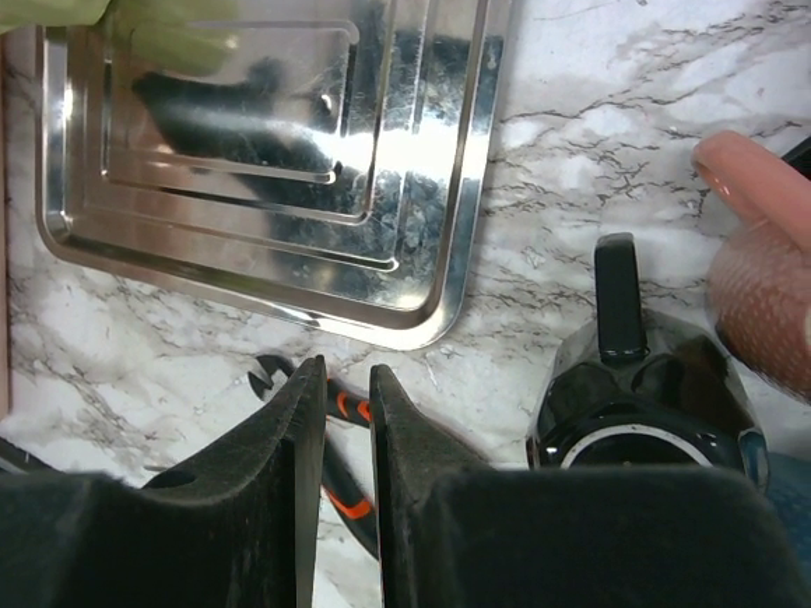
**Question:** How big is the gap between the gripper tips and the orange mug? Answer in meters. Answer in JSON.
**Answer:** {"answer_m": 0.143}

